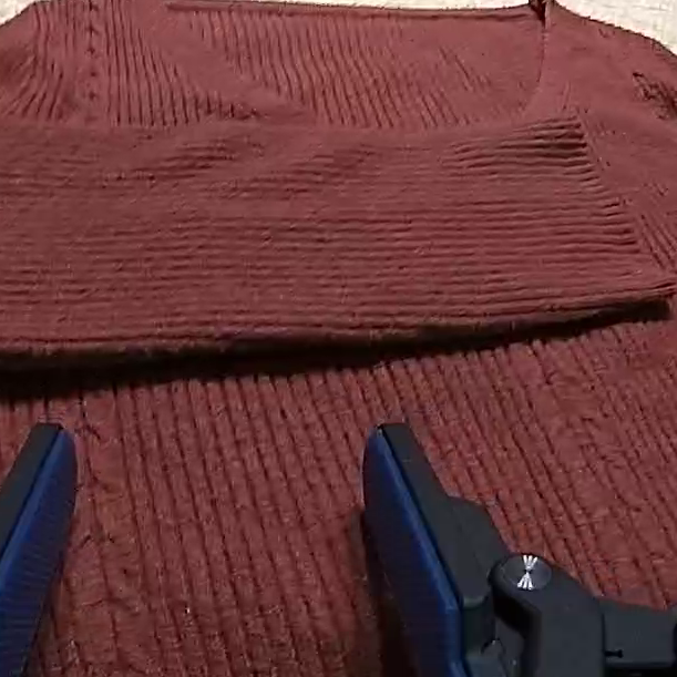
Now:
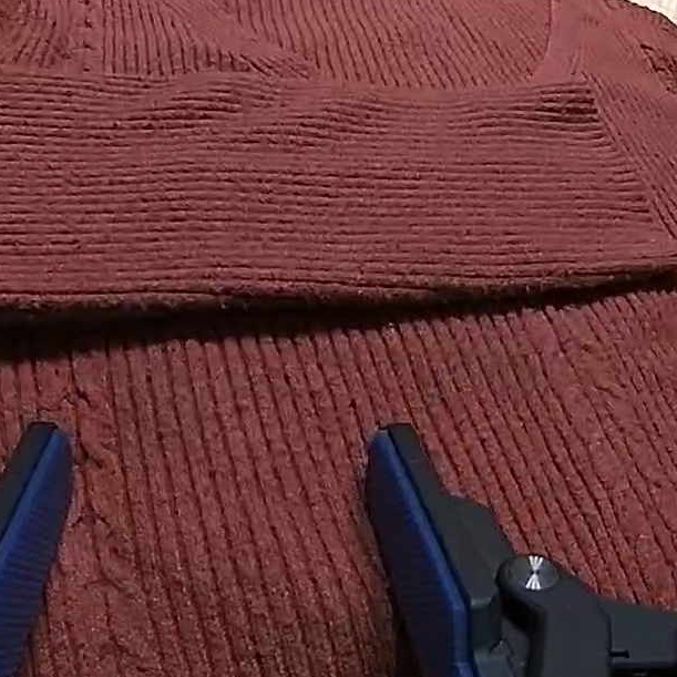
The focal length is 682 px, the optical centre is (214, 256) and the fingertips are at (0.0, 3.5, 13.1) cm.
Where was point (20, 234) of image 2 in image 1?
[32, 283]
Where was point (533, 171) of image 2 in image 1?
[521, 208]
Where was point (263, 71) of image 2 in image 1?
[261, 118]
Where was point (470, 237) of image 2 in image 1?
[458, 277]
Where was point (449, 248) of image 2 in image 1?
[438, 289]
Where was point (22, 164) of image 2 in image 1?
[33, 216]
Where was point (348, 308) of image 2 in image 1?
[340, 349]
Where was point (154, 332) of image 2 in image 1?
[159, 374]
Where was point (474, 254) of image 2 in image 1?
[462, 293]
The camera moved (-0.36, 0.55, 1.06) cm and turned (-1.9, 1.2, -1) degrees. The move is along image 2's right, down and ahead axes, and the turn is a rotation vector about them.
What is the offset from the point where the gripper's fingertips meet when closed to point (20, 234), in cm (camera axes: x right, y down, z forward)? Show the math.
Match in image 1: (32, 283)
Lens distortion: small
Without the rotation = (32, 283) rotated by (1.9, -1.2, 1) degrees = (16, 257)
Shift in y = 257 - 234 = 23 px
Pixels from centre = 257 - 256 = 1 px
Depth = (focal length * move down - pixels from centre * move ahead) / shift = (682 * 0.55 - 1 * 1.06) / 23 = (375.1 - 1.06) / 23 = 374.04 / 23 = 16.3 cm
Right of the camera ~ -4.8 cm
Down from the camera ~ -0.6 cm
Offset = (right, down, depth) - fingertips = (-4.8, -0.6, 16.3) - (0.0, 3.5, 13.1) = (-4.8, -4.1, 3.2) cm
Would the fingertips close on that exact spot? no
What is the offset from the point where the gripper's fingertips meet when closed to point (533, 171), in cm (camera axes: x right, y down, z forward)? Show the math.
Match in image 1: (521, 208)
Lens distortion: too large to triangulate
Depth ~ 18.7 cm
Right of the camera ~ 9.6 cm
Down from the camera ~ -2.6 cm
Offset = (right, down, depth) - fingertips = (9.6, -2.6, 18.7) - (0.0, 3.5, 13.1) = (9.6, -6.1, 5.6) cm
Would the fingertips close on that exact spot? no
